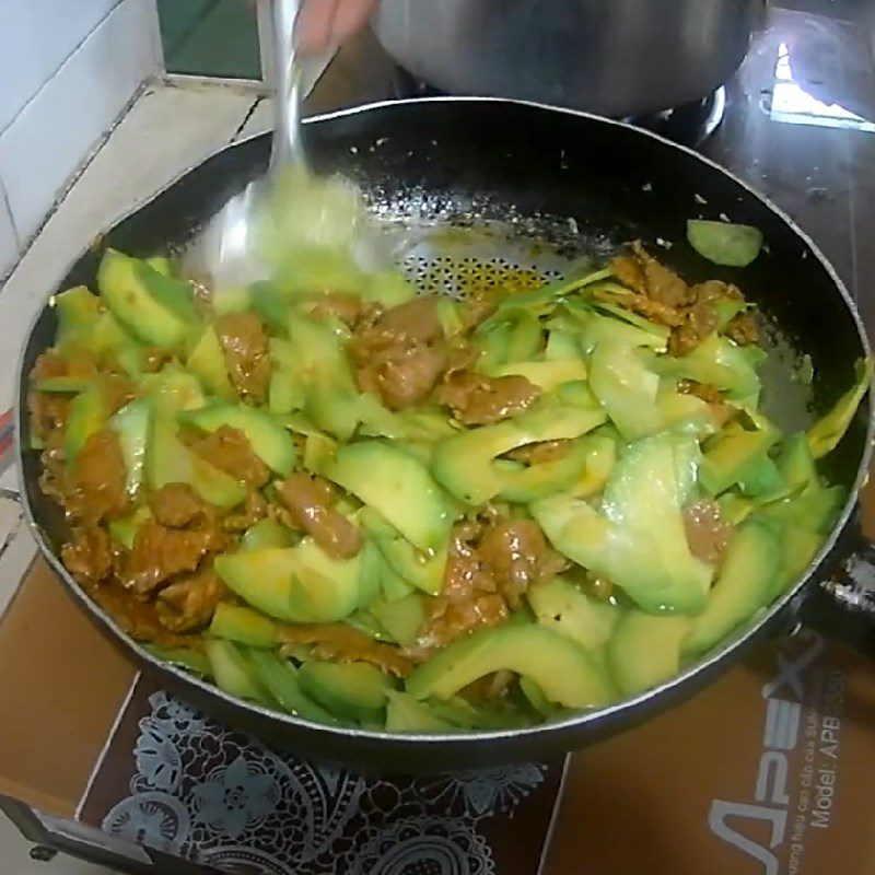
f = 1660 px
In camera coordinates, the stir-fried food has a depth of 0.489 m.
Measured in 3D, the distance from the marinated beef strip @ column 485, row 579 to the green vegetable slice @ column 724, row 242 is 0.169 m.
The breadth of the green vegetable slice @ column 724, row 242 is about 0.015 m.
To fit around the marinated beef strip @ column 485, row 579, the fingers should spread 0.026 m.
A straight line from the stir-fried food @ column 428, row 485 to the sliced green vegetable @ column 516, row 657 would be 0.062 m long.
